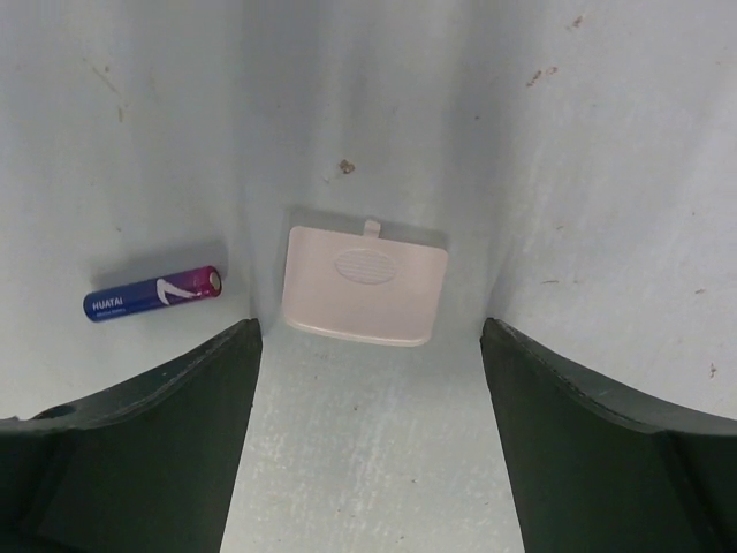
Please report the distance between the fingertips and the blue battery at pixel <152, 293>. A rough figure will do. 0.07 m
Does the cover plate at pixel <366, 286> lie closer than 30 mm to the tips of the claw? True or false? true
